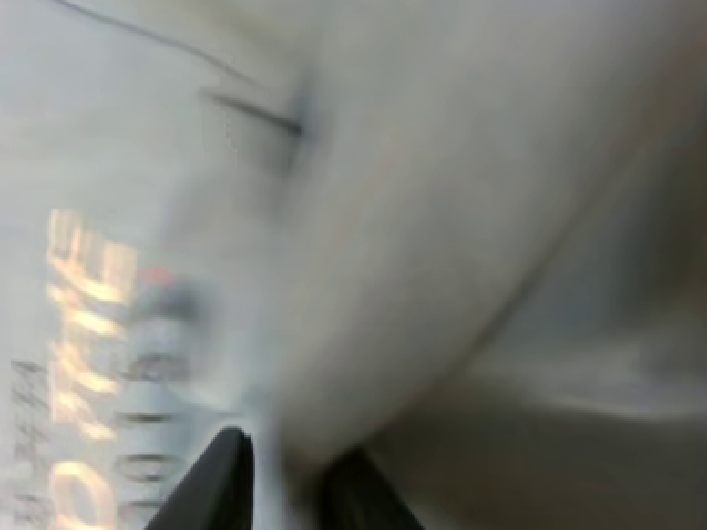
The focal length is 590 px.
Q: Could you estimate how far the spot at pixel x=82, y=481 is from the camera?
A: Depth: 0.232 m.
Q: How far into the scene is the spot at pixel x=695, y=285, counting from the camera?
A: 0.119 m or so.
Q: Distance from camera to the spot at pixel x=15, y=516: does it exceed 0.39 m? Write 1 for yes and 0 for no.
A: 0
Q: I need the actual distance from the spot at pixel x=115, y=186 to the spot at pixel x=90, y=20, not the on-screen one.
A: Approximately 0.050 m.
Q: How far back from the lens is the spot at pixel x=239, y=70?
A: 0.151 m, roughly.
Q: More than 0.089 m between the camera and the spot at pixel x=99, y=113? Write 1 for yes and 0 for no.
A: 1
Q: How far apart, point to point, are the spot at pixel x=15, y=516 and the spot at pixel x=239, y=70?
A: Just about 0.251 m.
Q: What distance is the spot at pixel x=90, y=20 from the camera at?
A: I'd estimate 0.167 m.
